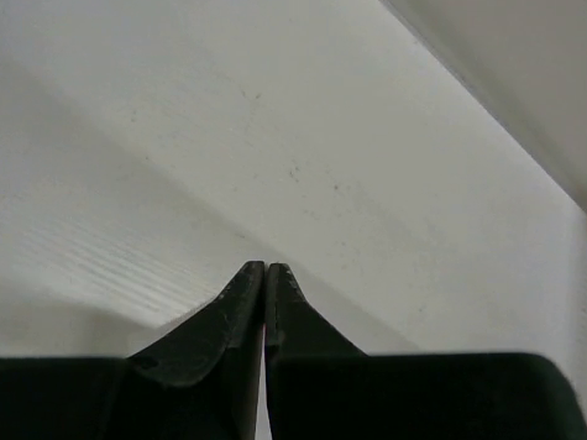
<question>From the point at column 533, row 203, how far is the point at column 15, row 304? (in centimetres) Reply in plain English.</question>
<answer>The vector from the point at column 533, row 203 to the point at column 15, row 304 has a length of 55.1 cm.</answer>
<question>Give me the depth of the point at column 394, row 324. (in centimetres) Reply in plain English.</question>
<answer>In camera coordinates, the point at column 394, row 324 has a depth of 39.3 cm.</answer>
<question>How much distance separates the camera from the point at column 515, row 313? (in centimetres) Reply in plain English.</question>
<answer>In camera coordinates, the point at column 515, row 313 has a depth of 51.7 cm.</answer>
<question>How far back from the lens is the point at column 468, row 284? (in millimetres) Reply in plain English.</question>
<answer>From where the picture was taken, the point at column 468, row 284 is about 468 mm away.</answer>
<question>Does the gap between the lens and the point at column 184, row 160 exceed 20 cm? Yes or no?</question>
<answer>Yes</answer>
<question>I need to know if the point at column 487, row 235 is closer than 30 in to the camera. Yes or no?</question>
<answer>Yes</answer>
